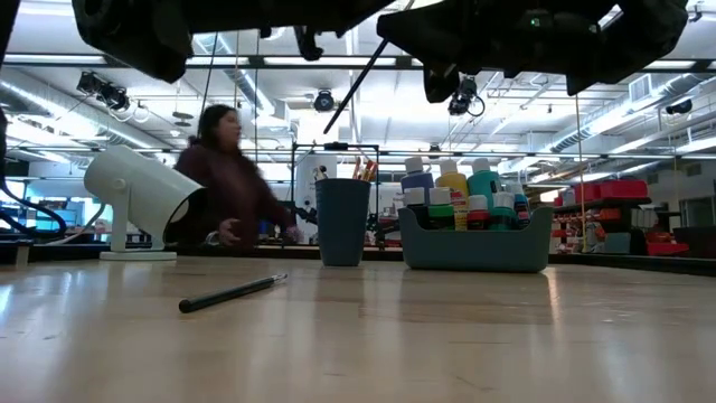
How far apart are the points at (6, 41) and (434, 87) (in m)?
0.457
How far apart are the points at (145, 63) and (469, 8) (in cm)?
27.4
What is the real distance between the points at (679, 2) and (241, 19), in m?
0.413
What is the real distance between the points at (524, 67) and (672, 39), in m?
0.132
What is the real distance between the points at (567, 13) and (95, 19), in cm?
39.4
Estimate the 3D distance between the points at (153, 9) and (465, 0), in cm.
25.2
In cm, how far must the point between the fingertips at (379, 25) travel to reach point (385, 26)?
0.9
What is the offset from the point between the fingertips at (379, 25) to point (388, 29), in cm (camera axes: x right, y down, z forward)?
0.8, 0.7, -0.6
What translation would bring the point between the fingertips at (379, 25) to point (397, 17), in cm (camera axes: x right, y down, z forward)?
1.6, -0.4, -0.6
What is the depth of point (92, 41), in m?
0.279
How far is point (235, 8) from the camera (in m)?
0.282
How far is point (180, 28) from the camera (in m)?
0.260
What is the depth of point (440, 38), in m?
0.315
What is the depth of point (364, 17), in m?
0.349
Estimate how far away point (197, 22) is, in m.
0.281
